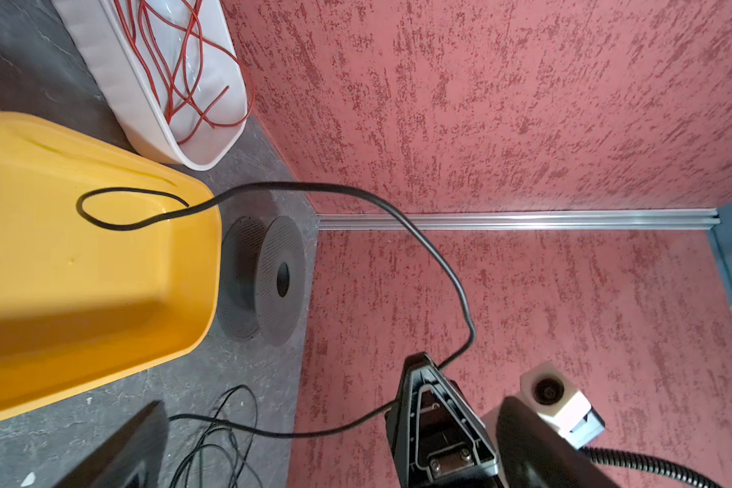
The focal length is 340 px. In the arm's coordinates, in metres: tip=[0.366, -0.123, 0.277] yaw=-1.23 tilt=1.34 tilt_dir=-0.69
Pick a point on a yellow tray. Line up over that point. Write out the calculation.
Yellow tray: pixel (17, 304)
Where the gripper would land: left of the image
Error right in the image ≈ 0.089 m
Error up in the image ≈ 0.009 m
Image right, in the arm's axes = (cos(yaw), sin(yaw)) = (cos(-1.23), sin(-1.23)) = (0.334, -0.942)
Image up, in the arm's axes = (-sin(yaw), cos(yaw)) = (0.942, 0.334)
Move = error right × image right + error up × image up = 0.089 × (0.334, -0.942) + 0.009 × (0.942, 0.334) = (0.038, -0.081) m
Goal = tip + move = (0.366, -0.123) + (0.038, -0.081) = (0.404, -0.204) m
Length of the move = √(0.038² + (-0.081)²) = 0.089 m
Lined up before moving (within 0.02 m)? 0.089 ≥ 0.02, so no
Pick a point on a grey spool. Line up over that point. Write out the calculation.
Grey spool: pixel (261, 257)
Where the gripper would land: left of the image
Error right in the image ≈ 0.347 m
Error up in the image ≈ 0.036 m
Image right, in the arm's axes = (cos(yaw), sin(yaw)) = (cos(-1.23), sin(-1.23)) = (0.334, -0.942)
Image up, in the arm's axes = (-sin(yaw), cos(yaw)) = (0.942, 0.334)
Move = error right × image right + error up × image up = 0.347 × (0.334, -0.942) + 0.036 × (0.942, 0.334) = (0.150, -0.315) m
Goal = tip + move = (0.366, -0.123) + (0.150, -0.315) = (0.516, -0.438) m
Length of the move = √(0.150² + (-0.315)²) = 0.349 m
Lined up before moving (within 0.02 m)? 0.349 ≥ 0.02, so no
